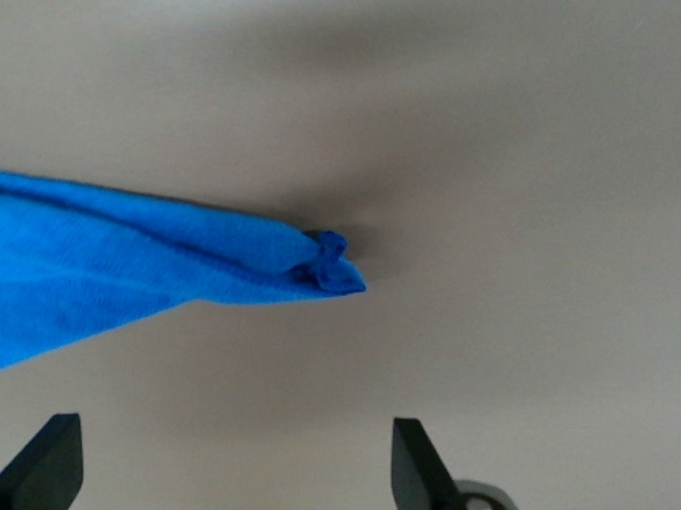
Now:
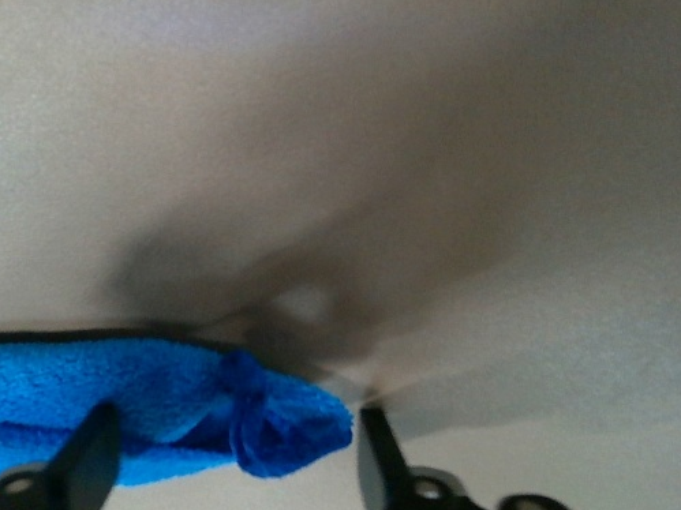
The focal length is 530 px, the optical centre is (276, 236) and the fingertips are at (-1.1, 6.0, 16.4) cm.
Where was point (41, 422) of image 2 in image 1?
[201, 248]
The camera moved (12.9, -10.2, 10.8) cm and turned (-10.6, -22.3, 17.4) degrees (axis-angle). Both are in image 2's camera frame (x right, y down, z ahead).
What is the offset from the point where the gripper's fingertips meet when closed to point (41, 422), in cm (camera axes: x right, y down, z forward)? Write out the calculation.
Match in image 1: (201, 248)
Lens distortion: small
Without the rotation = (201, 248) rotated by (10.6, 22.3, -17.4) degrees = (400, 139)
Disparity in x = 400 − 41 = 359 px
Pixels from centre = 400 − 276 = 124 px
Depth = (focal length × move right − pixels from centre × move ahead) / disparity = (530 × 12.9 − 124 × 10.8) / 359 = (6837 − 1339.2) / 359 = 5497.8 / 359 = 15.3 cm
Right of the camera = (x − centre x) × depth / focal length = (41 − 276) × 15.3 / 530 = -6.8 cm
Down from the camera = (y − centre y) × depth / focal length = (422 − 236) × 15.3 / 530 = 5.4 cm
From the fingertips = (right, down, depth) − fingertips = (-6.8, 5.4, 15.3) − (-1.1, 6.0, 16.4) = (-5.7, -0.6, -1.1) cm
Would closing now pinch that exact spot? no
